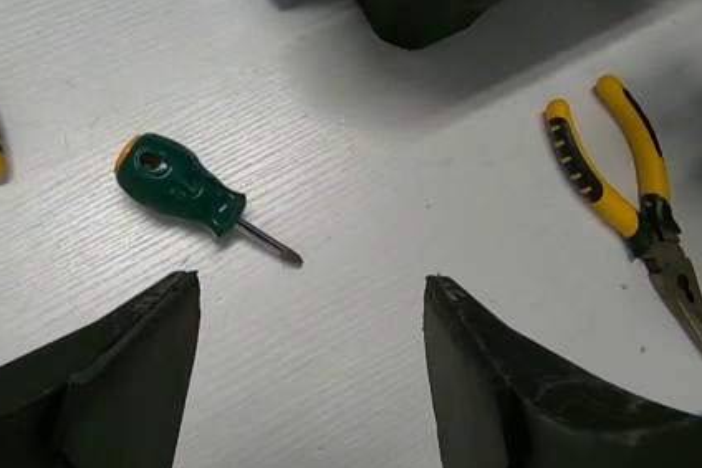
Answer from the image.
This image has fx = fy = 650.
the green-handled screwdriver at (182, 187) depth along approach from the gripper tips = 11.4 centimetres
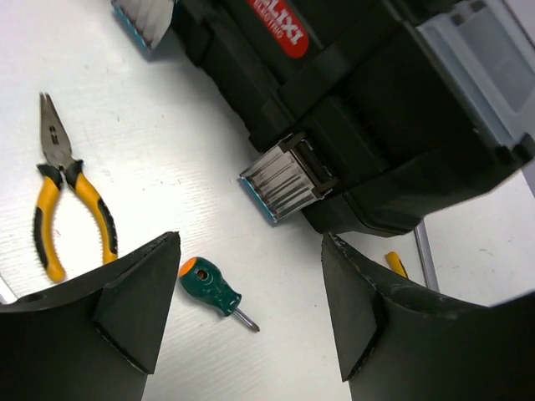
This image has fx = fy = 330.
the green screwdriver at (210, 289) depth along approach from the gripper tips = 4.0 centimetres
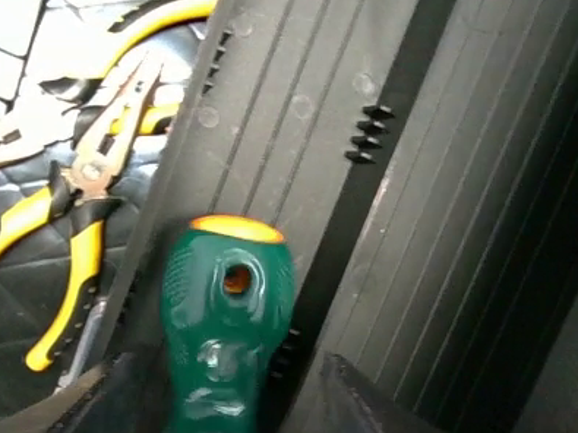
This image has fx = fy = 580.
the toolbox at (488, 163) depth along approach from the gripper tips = 6.4 centimetres
